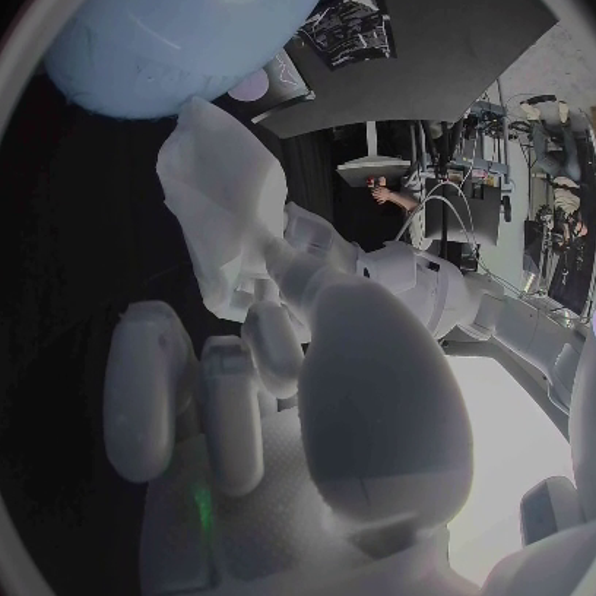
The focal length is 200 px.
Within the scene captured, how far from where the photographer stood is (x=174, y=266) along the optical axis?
0.615 meters

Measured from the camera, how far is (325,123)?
1.836ft

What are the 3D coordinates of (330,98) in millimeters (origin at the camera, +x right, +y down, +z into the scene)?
(79, -425, 421)

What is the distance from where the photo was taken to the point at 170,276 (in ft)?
1.973

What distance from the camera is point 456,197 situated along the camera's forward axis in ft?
3.292

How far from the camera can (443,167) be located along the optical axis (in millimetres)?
548

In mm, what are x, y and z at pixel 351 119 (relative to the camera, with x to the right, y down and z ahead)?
(162, -465, 526)

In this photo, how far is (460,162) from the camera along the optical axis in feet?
2.817

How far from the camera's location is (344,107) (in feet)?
1.510

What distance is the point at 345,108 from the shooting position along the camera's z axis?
1.538 ft
